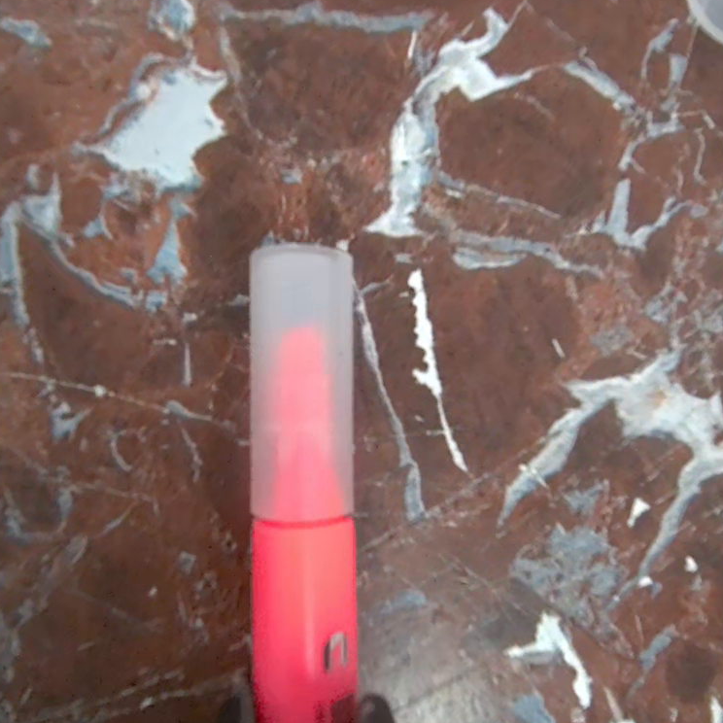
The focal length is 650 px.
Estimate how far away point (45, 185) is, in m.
0.098
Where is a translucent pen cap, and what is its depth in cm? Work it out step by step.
Position in the image: (296, 279)
Edges: (251, 384), (351, 384)
Span in pixels = 351 - 251 = 100 px
Physical span ≈ 1.4 cm
Distance = focal length × physical span / span in pixels = 650 × 1.4 / 100 = 9.1 cm
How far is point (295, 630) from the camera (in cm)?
8.8
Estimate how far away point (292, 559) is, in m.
0.089
